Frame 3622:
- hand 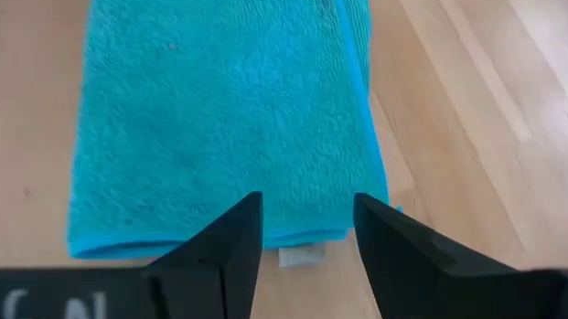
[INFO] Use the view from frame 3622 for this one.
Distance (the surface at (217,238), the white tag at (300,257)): 8 cm.
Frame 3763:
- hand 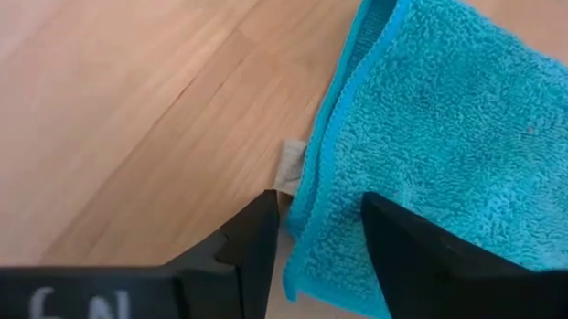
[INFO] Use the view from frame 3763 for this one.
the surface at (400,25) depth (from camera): 11 cm.
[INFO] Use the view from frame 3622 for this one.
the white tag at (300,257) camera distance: 14 cm.
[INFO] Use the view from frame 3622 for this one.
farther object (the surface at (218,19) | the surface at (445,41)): The surface at (445,41).
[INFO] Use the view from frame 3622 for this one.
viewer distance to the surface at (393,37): 19 cm.
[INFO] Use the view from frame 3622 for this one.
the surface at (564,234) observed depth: 17 cm.
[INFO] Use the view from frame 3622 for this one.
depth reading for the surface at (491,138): 18 cm.
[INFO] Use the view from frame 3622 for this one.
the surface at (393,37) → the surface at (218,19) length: 11 cm.
